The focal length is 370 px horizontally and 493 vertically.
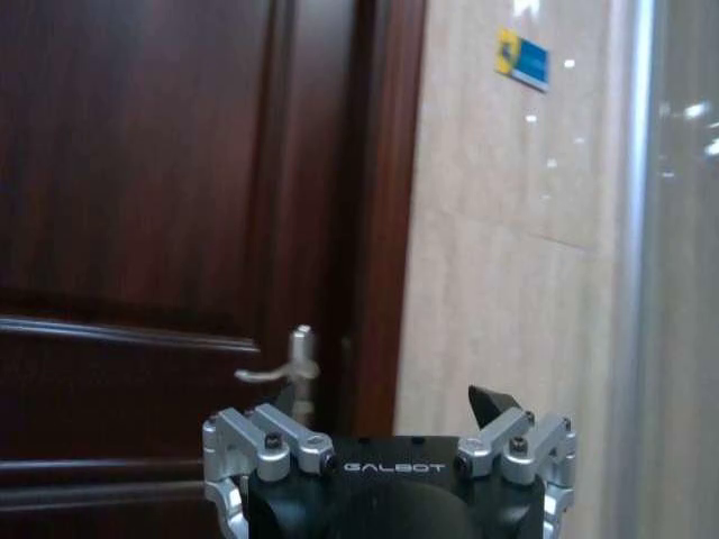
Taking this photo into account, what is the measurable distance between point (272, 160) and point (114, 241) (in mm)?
241

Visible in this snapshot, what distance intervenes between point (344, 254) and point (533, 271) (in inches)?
13.62

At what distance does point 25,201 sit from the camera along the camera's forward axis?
46.8 centimetres

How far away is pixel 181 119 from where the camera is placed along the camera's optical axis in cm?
53.9

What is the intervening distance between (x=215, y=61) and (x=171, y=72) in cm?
6.4

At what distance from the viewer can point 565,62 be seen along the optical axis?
0.709 m

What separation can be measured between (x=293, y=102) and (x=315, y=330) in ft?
0.935

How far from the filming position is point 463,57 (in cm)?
61.9

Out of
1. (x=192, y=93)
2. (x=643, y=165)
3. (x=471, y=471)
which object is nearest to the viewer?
(x=471, y=471)

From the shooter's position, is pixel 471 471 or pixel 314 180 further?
pixel 314 180

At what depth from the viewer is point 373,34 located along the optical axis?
23.51 inches

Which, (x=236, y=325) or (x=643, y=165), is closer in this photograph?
(x=236, y=325)

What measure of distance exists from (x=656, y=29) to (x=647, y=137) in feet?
0.565

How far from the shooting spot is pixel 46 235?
1.560 feet

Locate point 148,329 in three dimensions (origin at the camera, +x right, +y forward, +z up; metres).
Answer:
(-0.313, 0.517, -0.062)

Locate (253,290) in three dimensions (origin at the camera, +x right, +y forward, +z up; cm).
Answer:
(-17.9, 57.1, -2.1)

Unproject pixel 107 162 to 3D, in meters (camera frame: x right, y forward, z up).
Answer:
(-0.362, 0.502, 0.114)

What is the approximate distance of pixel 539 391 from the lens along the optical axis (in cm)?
66.4

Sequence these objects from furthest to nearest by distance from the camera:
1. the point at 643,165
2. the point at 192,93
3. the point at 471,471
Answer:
the point at 643,165 > the point at 192,93 > the point at 471,471

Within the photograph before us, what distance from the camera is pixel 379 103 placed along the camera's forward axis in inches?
21.96

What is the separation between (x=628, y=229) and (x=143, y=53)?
2.955 feet

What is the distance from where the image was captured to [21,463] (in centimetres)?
46.1

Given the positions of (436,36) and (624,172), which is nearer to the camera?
(436,36)
